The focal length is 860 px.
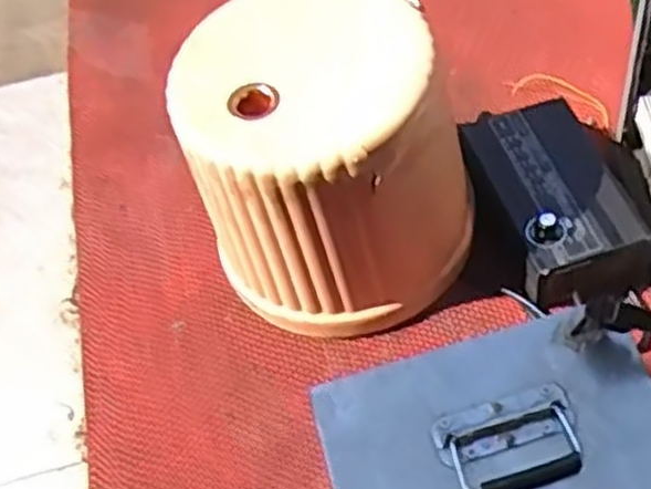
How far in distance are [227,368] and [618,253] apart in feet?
1.386

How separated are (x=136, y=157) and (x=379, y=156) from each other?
448 millimetres

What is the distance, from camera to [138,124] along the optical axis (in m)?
1.130

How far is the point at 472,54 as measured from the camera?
1.115 meters

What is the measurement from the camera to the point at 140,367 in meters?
0.927

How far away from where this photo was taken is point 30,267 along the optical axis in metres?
1.075

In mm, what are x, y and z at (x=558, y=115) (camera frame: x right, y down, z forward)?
(269, -145, 961)

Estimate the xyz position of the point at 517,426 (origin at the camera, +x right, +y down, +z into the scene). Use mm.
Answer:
(151, 142, 642)

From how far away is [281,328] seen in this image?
924 mm

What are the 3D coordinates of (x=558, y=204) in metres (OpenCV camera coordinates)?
(0.246, -0.041, 0.871)

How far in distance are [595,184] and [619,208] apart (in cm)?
4.1

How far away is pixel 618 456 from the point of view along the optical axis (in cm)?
61.4

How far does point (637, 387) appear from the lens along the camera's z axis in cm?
65.5

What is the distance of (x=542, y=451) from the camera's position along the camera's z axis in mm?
628

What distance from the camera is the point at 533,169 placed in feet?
2.955

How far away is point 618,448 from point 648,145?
37.0 centimetres
